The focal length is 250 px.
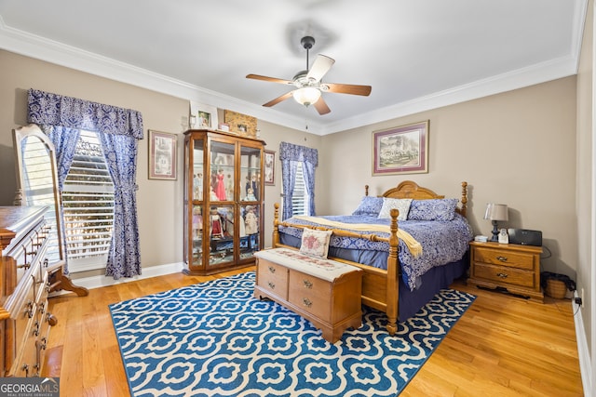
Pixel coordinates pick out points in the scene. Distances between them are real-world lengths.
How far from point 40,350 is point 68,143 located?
7.75 feet

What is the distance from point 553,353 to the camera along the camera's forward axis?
195 cm

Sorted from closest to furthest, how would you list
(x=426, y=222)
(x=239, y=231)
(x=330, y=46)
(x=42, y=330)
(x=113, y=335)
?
(x=42, y=330)
(x=113, y=335)
(x=330, y=46)
(x=426, y=222)
(x=239, y=231)

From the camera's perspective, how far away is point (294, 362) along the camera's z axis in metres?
1.83

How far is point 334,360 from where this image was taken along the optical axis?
1.86 meters

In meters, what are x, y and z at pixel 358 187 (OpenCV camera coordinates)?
(1.24, -0.23, 5.27)

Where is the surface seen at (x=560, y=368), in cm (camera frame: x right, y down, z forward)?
(184, 120, 179)

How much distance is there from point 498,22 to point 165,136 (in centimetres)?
414

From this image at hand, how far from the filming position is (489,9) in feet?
7.44

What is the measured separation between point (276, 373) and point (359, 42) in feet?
10.3

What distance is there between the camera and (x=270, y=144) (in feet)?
16.4

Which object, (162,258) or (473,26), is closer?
(473,26)

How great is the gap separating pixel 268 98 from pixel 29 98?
9.62ft

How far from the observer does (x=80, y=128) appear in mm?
3002

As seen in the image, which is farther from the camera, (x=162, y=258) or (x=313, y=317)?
(x=162, y=258)

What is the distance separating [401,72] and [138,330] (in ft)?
13.6

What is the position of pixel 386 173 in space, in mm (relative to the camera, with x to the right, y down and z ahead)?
(1671, -472, 4785)

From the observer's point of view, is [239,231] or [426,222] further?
[239,231]

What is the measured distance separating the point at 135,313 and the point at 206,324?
2.62 ft

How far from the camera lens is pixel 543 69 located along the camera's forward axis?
320cm

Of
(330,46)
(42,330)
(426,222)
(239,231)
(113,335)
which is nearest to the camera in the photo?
(42,330)

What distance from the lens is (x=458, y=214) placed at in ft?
12.3

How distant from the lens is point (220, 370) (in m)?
1.74
